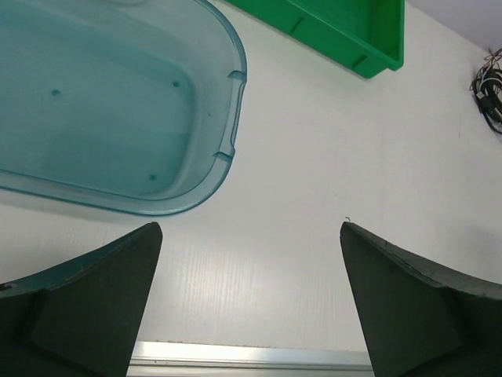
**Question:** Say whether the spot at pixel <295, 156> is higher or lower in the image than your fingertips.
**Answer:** higher

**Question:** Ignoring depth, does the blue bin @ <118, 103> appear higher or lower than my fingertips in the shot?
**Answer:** higher

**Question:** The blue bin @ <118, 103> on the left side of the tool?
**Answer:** yes

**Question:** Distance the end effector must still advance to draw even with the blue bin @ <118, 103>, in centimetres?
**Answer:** 22.4 centimetres

